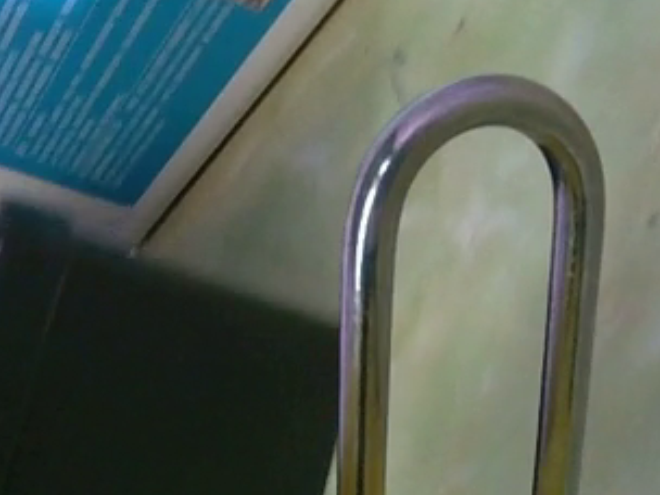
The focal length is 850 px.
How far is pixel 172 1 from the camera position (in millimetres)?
234

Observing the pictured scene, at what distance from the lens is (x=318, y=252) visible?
0.226 metres

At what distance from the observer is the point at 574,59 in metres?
0.169

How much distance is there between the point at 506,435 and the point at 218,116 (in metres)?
0.163

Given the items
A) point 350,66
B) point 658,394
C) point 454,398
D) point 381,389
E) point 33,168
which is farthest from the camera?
point 33,168

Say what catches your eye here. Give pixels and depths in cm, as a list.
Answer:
- padlock [354,420]: 8.2 cm

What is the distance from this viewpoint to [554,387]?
92mm

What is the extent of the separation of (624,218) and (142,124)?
6.76 inches

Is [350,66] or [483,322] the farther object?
[350,66]

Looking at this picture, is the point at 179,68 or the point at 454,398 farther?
the point at 179,68

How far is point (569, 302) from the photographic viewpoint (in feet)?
0.289

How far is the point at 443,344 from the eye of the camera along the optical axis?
173 millimetres

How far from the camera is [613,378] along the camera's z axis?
0.138 metres

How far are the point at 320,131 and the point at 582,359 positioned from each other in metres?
0.163

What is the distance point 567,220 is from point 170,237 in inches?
9.62

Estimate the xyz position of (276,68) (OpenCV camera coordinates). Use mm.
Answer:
(-17, -57, 267)

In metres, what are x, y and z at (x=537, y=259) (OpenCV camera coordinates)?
(0.038, 0.002, 0.160)

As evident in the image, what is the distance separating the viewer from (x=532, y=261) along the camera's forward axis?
16.1cm
